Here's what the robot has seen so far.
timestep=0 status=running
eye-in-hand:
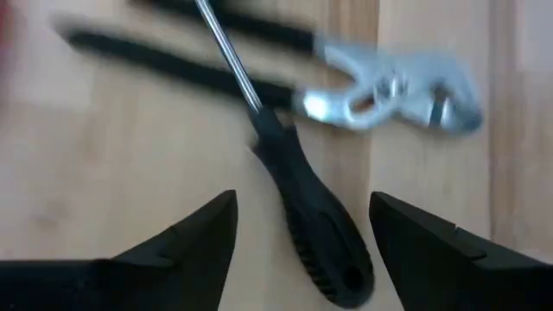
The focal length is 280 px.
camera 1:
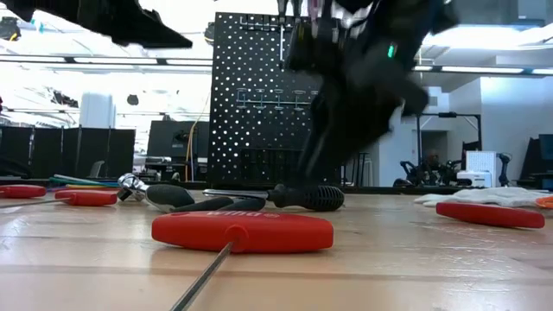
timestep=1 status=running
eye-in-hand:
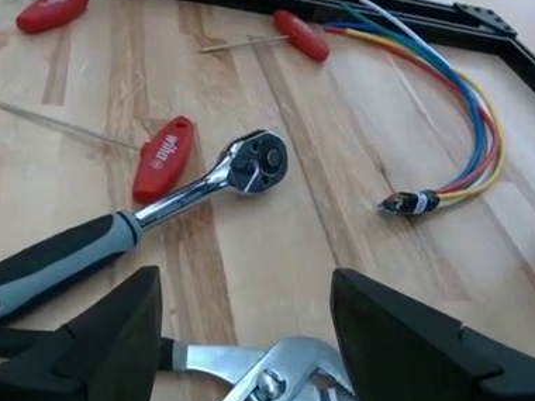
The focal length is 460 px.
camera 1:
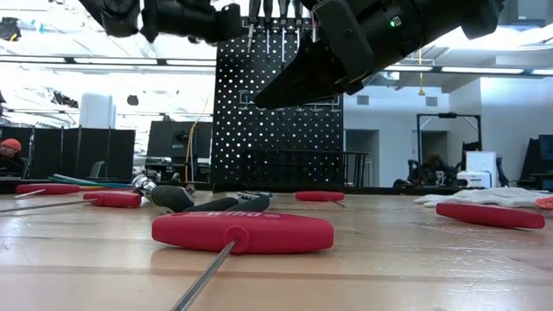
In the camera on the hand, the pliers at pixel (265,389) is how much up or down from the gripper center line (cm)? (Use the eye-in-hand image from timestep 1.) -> The pliers at pixel (265,389) is 8.5 centimetres down.
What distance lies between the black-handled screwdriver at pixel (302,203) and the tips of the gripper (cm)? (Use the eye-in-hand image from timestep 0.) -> 0.7 centimetres away.
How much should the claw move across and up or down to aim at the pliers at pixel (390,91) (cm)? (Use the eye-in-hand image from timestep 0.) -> Needs 4.4 centimetres to the right and 3.7 centimetres up to point at the pliers at pixel (390,91).
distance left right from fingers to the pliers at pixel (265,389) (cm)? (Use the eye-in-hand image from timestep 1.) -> Maybe 1.4 centimetres to the right.
